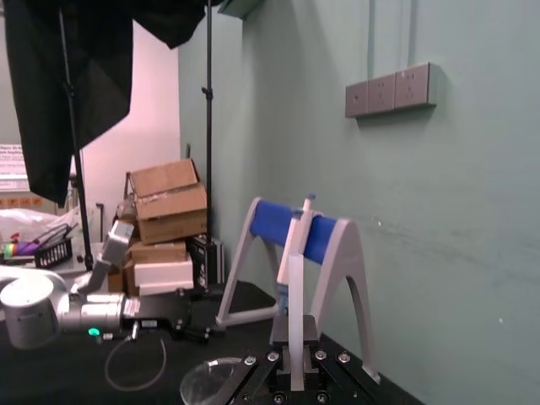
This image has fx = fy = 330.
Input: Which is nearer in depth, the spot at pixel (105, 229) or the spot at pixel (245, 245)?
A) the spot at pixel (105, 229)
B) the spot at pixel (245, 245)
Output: B
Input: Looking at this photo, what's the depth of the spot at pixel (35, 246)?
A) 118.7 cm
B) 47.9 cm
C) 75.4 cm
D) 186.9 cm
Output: A
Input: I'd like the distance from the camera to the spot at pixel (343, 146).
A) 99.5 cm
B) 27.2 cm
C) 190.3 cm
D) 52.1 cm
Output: A
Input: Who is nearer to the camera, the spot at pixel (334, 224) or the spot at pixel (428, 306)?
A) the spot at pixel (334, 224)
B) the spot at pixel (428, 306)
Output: A
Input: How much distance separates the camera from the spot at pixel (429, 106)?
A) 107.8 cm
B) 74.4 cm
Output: B
